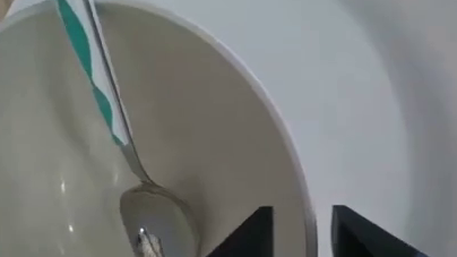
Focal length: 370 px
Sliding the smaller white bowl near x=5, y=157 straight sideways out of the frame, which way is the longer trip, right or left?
right
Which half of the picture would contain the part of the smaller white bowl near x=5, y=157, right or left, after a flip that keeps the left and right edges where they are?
left
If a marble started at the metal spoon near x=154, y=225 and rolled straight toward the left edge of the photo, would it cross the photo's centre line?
no
